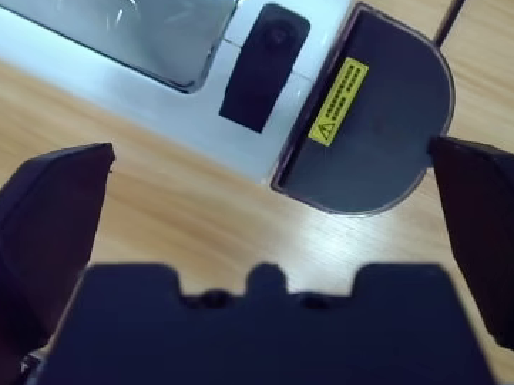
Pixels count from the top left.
(1) Would you mind estimating how wide the small black control at column 278, row 34 is (centimeters)? Use a full sentence.
Solution: Width-wise, the small black control at column 278, row 34 comes in at 2.0 cm.
(2) Tell me how far into the scene the small black control at column 278, row 34 sits, measured from the camera. In centimeters, please. Use a full sentence.
Solution: The camera sees the small black control at column 278, row 34 at a depth of 16.3 cm.
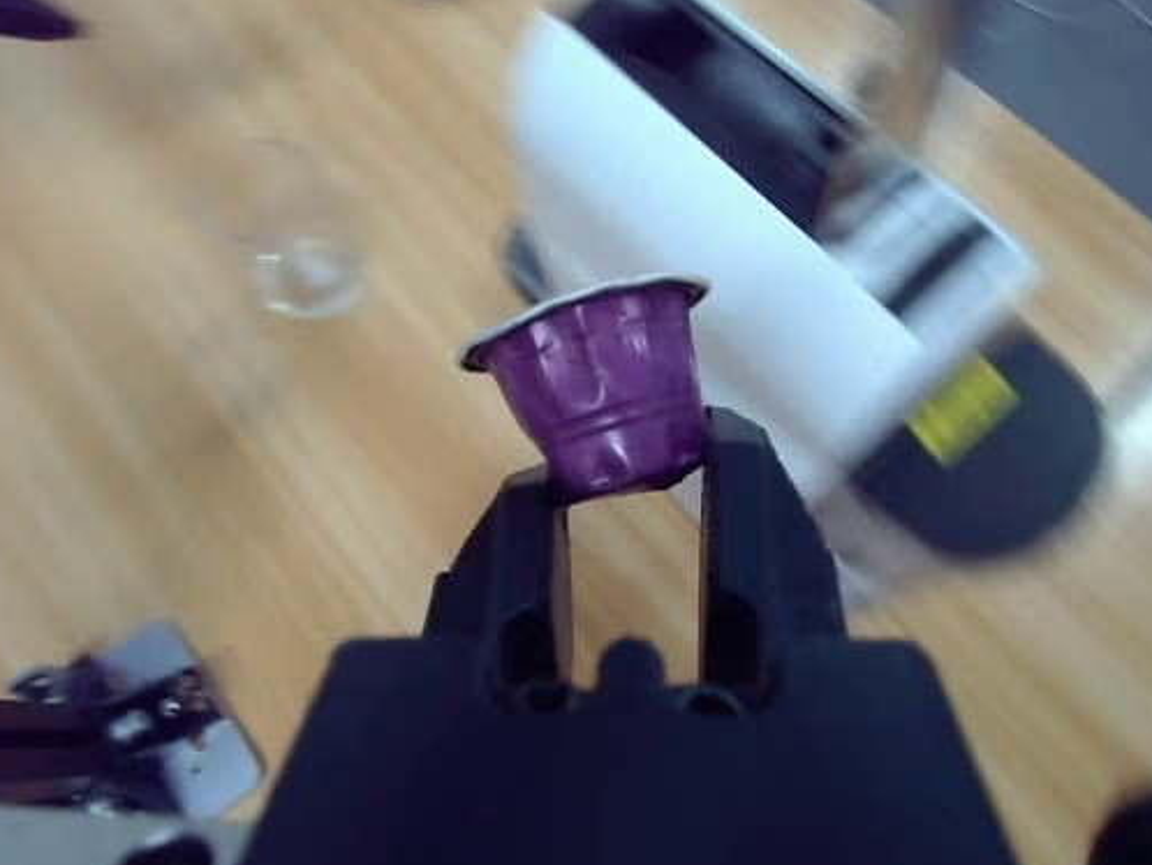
(3) Would you mind estimating how wide the yellow label at column 961, row 415 is (centimeters)? Use a full sentence.
Solution: Width-wise, the yellow label at column 961, row 415 comes in at 2.3 cm.
(4) Tell me how far into the scene the yellow label at column 961, row 415 sits, measured from the camera. In centimeters, please. Use a full sentence.
Solution: The camera sees the yellow label at column 961, row 415 at a depth of 26.3 cm.
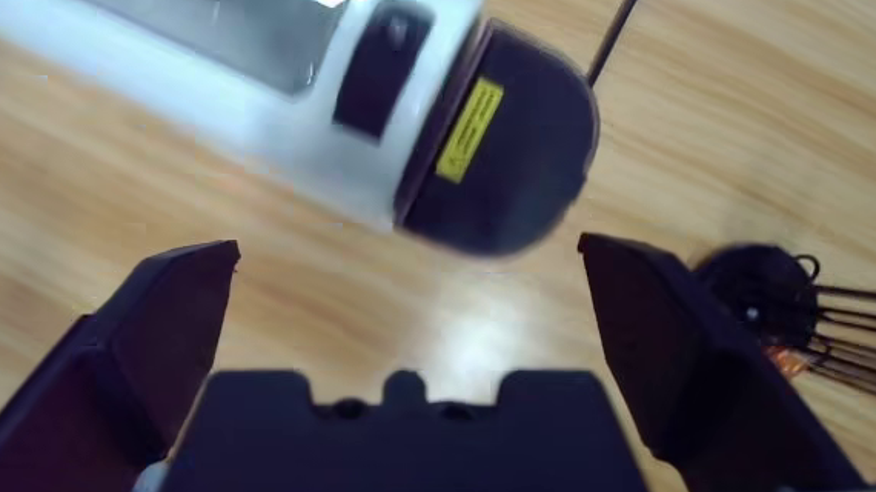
(5) Tell me how far into the scene the yellow label at column 486, row 97 sits, measured from the camera. In centimeters, please. Use a full sentence.
Solution: The camera sees the yellow label at column 486, row 97 at a depth of 20.6 cm.
